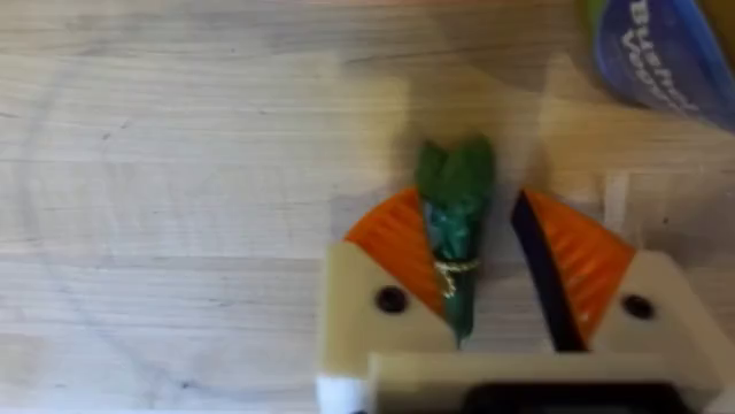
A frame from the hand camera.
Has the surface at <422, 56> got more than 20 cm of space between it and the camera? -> No.
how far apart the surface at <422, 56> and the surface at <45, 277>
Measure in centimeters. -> 19.0 cm.
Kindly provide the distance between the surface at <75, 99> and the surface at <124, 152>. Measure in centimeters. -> 2.7 cm.
